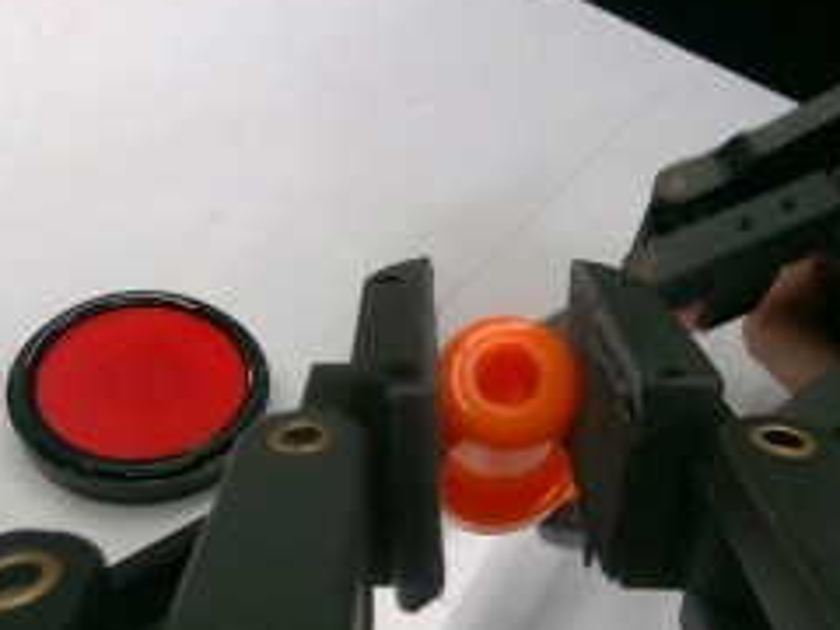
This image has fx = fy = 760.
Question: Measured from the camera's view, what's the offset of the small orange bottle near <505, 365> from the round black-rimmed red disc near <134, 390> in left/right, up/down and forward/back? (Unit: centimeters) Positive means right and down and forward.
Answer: [+9.5, -0.2, -10.5]

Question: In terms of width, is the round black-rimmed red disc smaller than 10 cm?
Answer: yes

